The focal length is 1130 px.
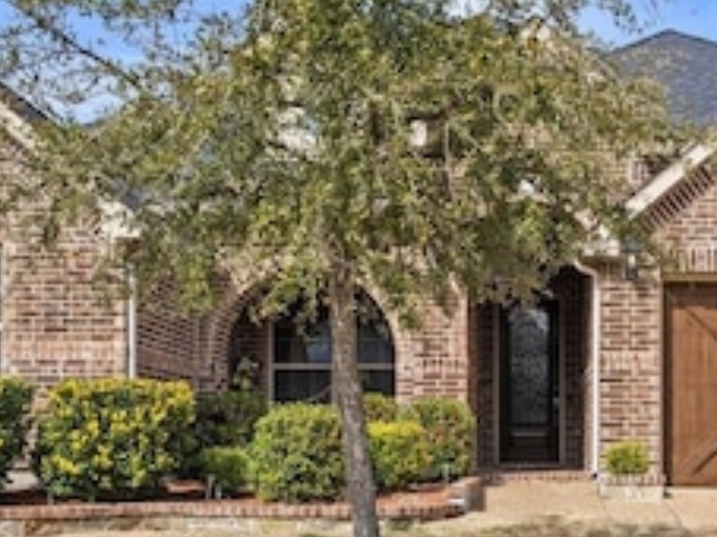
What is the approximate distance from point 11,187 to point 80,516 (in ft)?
16.8

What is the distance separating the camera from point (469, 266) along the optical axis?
6.23 metres

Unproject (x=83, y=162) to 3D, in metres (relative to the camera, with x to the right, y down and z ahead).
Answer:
(-1.39, -0.53, 6.23)

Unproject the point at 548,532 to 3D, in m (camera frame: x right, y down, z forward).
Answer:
(1.71, 2.38, 9.95)

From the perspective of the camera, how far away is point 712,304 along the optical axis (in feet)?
42.1

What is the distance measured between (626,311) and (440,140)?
292 inches

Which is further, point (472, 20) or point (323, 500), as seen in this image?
point (323, 500)

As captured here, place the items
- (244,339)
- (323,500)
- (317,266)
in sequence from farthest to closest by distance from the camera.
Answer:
(244,339), (323,500), (317,266)

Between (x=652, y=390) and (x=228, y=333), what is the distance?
5642 millimetres

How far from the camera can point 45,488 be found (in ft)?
39.1

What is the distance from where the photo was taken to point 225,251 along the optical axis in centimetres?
636

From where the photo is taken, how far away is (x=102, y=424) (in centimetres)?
1128

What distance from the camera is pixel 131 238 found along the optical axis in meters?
7.00

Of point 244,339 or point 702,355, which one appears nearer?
point 702,355

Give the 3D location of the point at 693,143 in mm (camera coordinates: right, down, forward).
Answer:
(1965, -739, 6518)

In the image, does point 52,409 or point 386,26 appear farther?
point 52,409

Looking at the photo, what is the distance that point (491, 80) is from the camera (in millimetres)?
5652

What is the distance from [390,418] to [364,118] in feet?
24.9

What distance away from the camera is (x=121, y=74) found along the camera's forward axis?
20.9 feet

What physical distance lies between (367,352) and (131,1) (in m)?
9.39

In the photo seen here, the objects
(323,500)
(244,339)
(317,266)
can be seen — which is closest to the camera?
(317,266)

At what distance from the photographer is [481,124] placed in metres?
5.74

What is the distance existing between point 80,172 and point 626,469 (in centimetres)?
771
